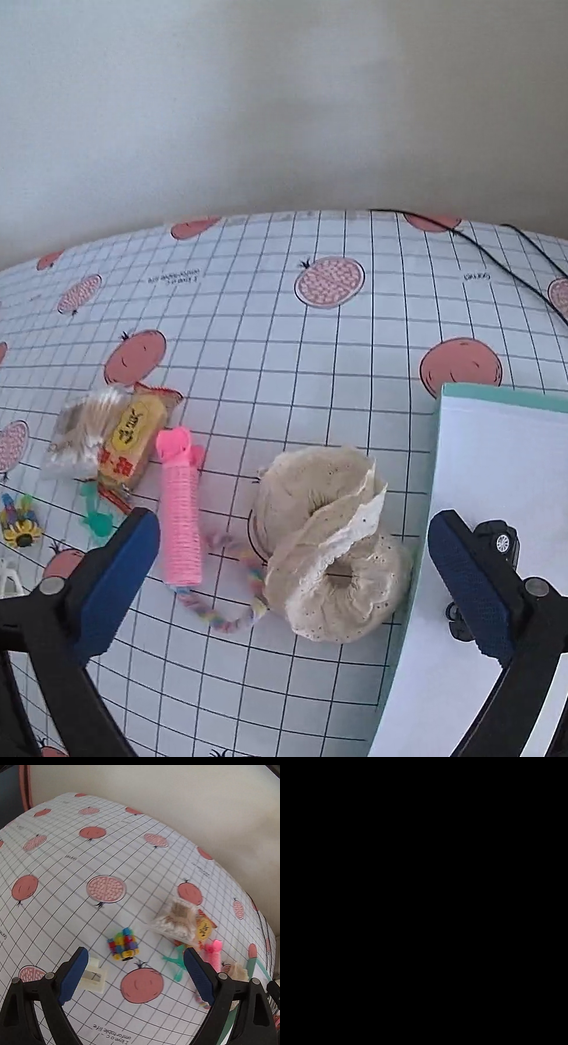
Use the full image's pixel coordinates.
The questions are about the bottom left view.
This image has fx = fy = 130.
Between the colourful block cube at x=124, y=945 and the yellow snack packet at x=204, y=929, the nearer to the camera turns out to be the colourful block cube.
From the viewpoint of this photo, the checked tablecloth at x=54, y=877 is 8.4 in away.
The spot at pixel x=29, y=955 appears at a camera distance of 5.7 in.
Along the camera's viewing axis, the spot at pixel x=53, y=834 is 10.2 in out.
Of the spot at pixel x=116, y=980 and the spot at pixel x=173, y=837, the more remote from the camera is the spot at pixel x=173, y=837.
